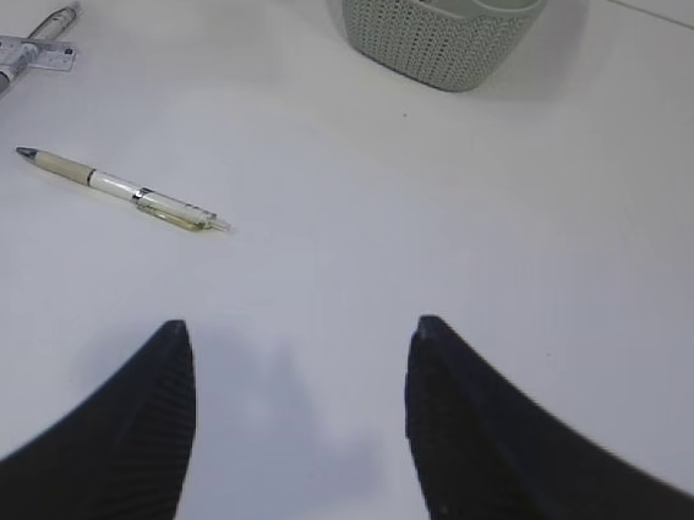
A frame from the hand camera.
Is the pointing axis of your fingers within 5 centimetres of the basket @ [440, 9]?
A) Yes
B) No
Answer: B
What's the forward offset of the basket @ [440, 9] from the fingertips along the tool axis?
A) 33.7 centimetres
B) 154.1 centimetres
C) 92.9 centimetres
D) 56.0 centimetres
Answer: A
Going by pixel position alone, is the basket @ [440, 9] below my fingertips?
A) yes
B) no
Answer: B
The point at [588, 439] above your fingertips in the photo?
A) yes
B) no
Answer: B
